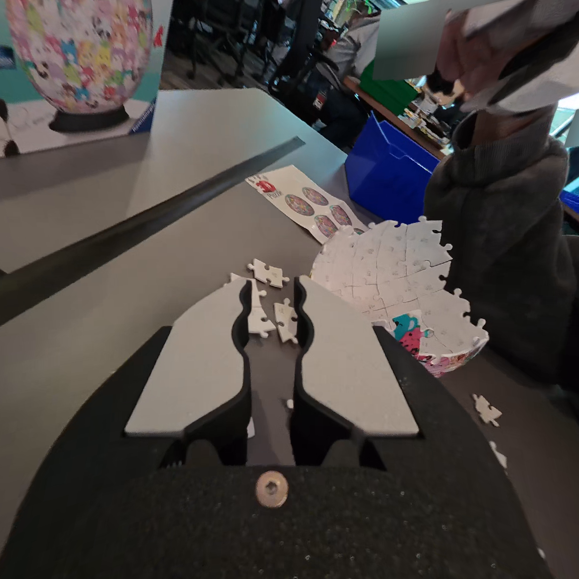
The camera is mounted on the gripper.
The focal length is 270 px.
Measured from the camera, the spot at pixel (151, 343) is 3.3 in away.
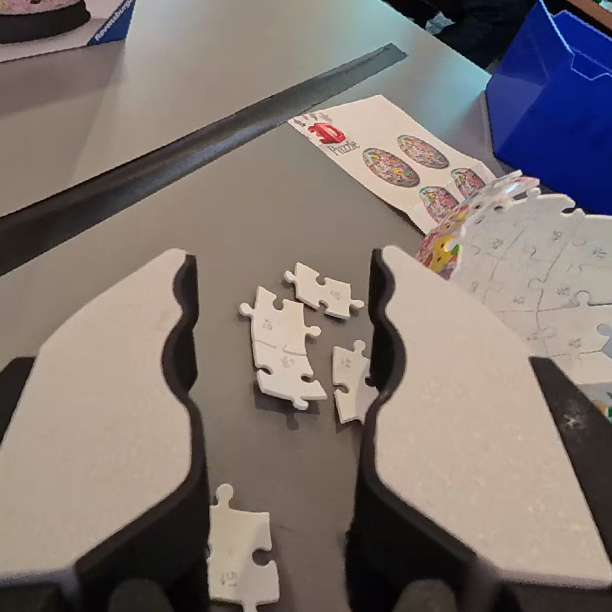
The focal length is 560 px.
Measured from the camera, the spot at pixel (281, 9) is 20.5 in away.
